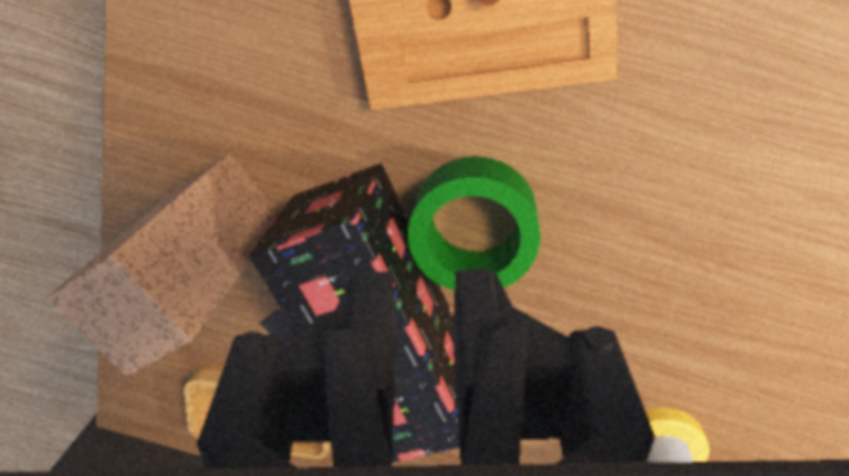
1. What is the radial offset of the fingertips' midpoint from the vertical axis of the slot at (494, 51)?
Approximately 0.021 metres.
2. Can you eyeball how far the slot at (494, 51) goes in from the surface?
Approximately 0.006 metres.
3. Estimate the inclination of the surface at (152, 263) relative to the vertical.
Approximately 0 degrees.
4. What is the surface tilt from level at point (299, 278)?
Approximately 0 degrees.
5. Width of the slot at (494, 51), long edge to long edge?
Approximately 0.030 metres.
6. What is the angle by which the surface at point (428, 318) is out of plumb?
Approximately 0 degrees.
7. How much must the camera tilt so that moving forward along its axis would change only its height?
Approximately 29 degrees.
